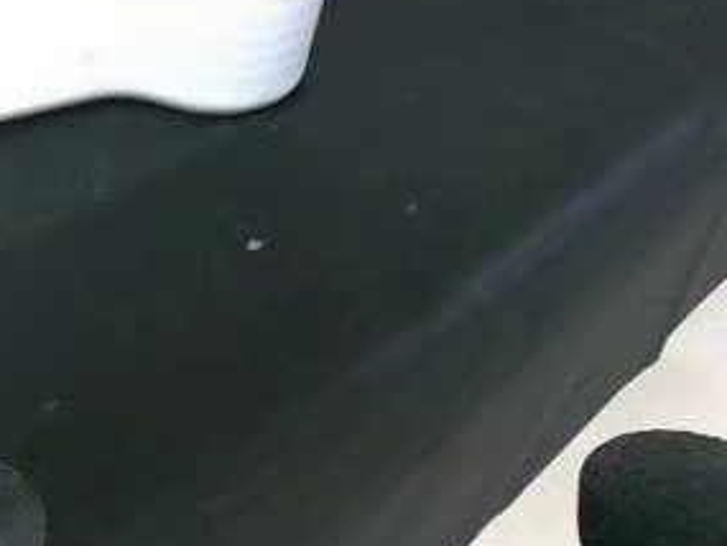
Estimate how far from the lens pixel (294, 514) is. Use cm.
Around 26.9 centimeters
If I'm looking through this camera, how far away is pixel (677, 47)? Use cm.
Around 47.4 centimeters
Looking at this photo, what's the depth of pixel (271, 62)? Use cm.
Around 35.5 centimeters
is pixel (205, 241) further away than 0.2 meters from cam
Yep
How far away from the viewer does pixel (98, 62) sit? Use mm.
Around 348 millimeters
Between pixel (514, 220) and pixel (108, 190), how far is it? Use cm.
Around 13.3 centimeters
